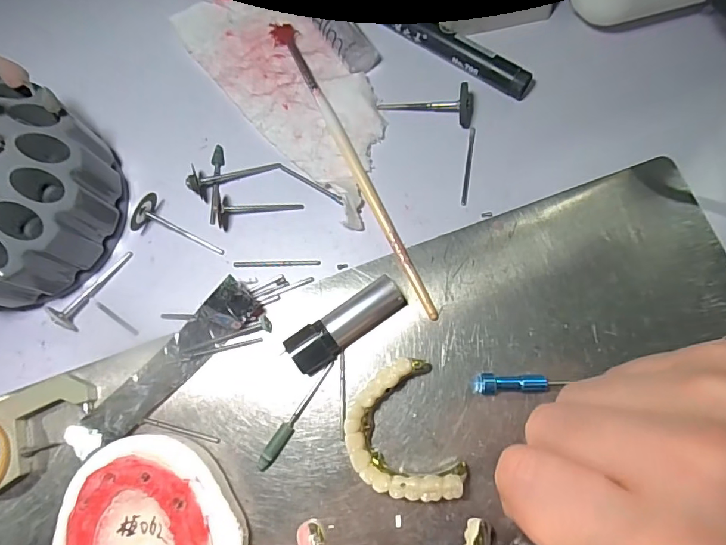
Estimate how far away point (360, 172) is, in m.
0.237
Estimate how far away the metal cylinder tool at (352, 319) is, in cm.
21.9
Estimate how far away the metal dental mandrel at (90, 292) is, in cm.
23.2
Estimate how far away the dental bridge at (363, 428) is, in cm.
20.7
